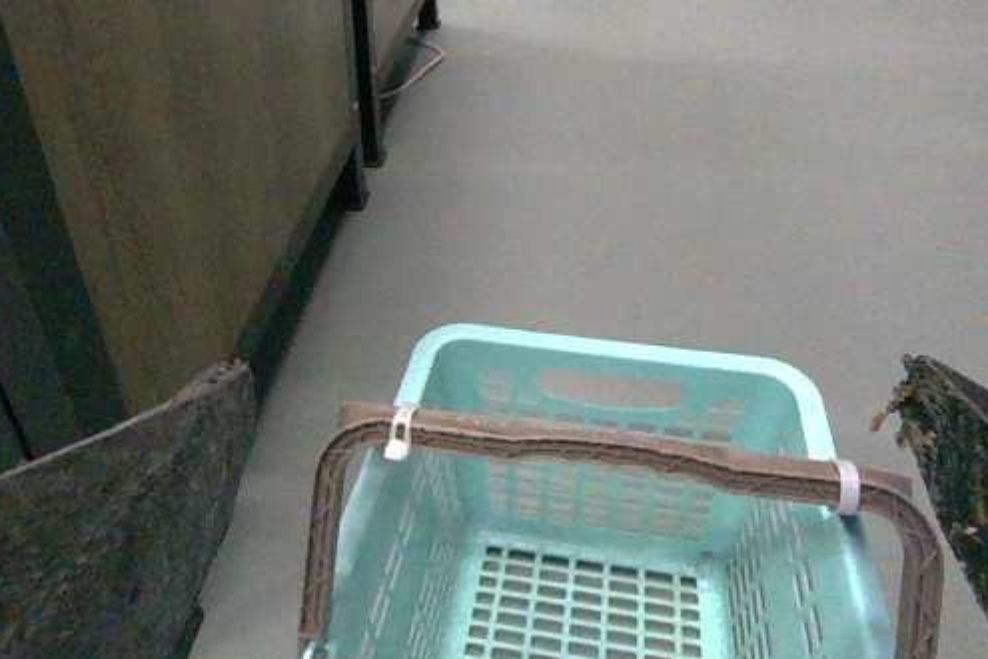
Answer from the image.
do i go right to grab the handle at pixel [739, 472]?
Yes.
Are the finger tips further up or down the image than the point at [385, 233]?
Down.
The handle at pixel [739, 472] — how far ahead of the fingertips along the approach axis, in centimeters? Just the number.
16.2
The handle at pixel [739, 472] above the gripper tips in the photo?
No.
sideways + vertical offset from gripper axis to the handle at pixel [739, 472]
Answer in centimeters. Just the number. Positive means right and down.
(9.8, 19.8)
